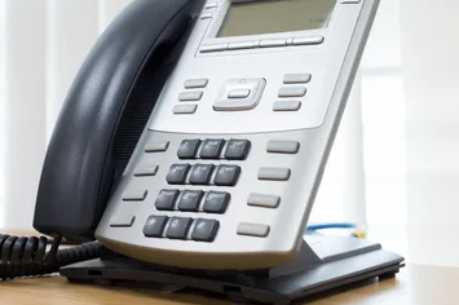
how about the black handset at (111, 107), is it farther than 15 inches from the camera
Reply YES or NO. YES
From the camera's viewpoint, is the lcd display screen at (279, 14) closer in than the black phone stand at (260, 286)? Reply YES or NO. NO
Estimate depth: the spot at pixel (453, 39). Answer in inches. I'd estimate 38.0 inches.
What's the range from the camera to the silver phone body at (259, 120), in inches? The camera is 29.5 inches from the silver phone body at (259, 120).
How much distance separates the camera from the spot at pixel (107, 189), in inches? Somewhere near 31.0 inches.
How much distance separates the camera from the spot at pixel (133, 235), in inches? The depth is 29.1 inches.
